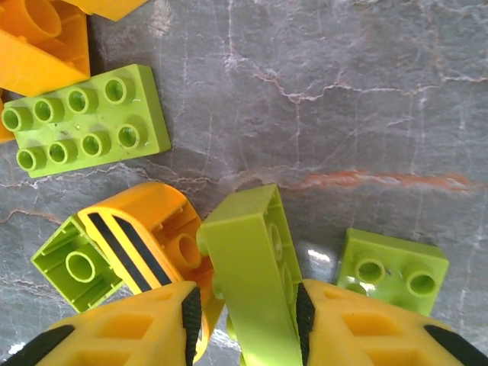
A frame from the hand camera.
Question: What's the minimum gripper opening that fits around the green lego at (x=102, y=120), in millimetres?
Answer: 30 millimetres

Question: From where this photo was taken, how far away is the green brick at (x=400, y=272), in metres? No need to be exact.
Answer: 0.10 metres

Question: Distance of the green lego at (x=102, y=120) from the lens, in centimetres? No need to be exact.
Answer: 11 centimetres

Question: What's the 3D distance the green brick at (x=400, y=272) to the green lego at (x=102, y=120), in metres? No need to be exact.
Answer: 0.12 metres

